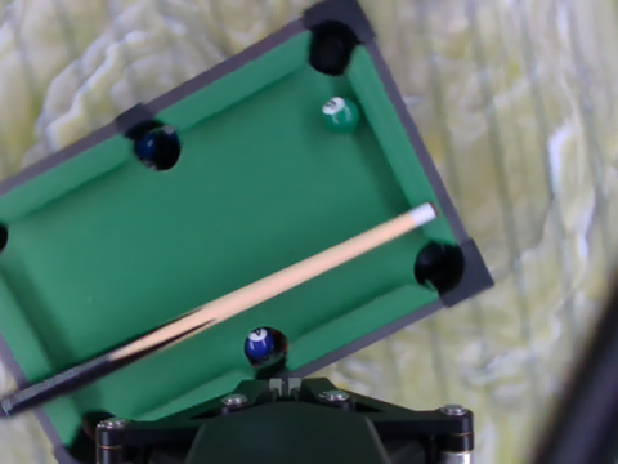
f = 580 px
From where the picture was taken, point column 233, row 35 is about 0.47 m away.
Point column 99, row 190 sits 0.43 m from the camera.
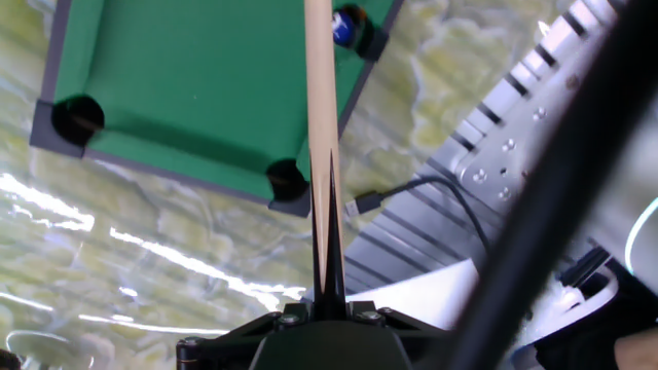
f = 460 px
From where the picture was taken, point column 94, row 177 is about 0.47 m away.
Point column 172, row 56 sits 0.37 m from the camera.
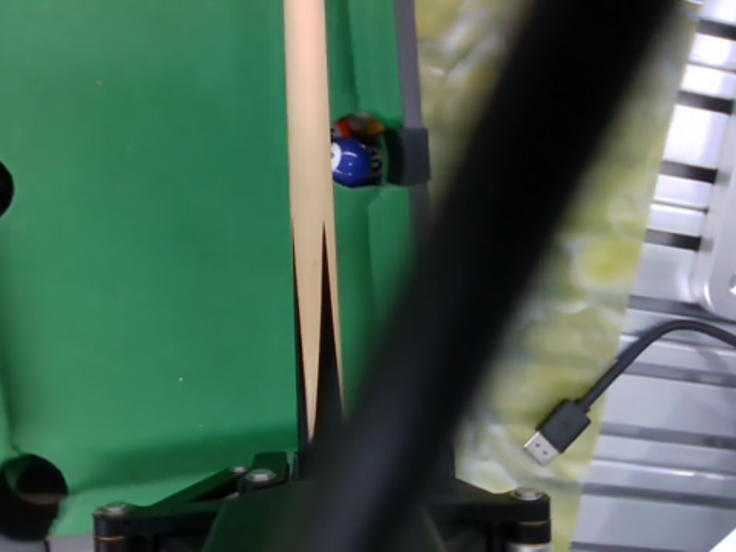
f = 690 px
From where the picture was taken, point column 592, row 324 is about 0.42 m away.
Point column 181, row 436 sits 0.34 m from the camera.
